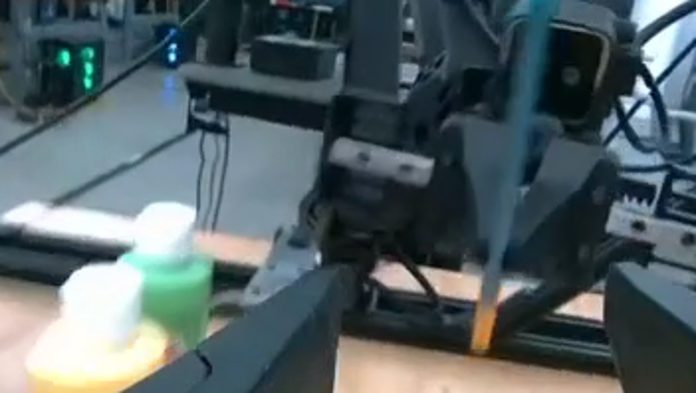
[INFO] the spot at pixel x=227, y=272 distance to camera: 63 cm
[INFO] distance the spot at pixel x=227, y=272 to the spot at pixel x=560, y=257: 44 cm
[INFO] the spot at pixel x=12, y=187 depth from viewpoint: 305 cm
[INFO] deeper of the spot at pixel x=121, y=22 and the spot at pixel x=357, y=133: The spot at pixel x=121, y=22
[INFO] lens-to-spot at pixel x=302, y=328 distance: 8 cm
